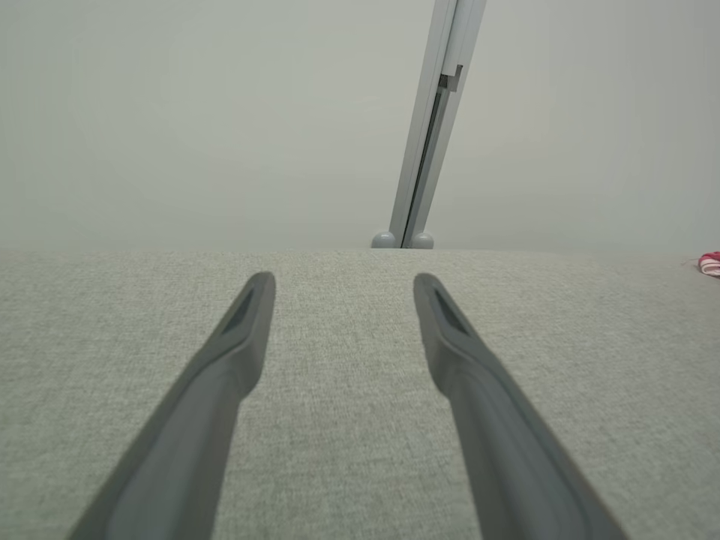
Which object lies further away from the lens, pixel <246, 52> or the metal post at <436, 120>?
metal post at <436, 120>
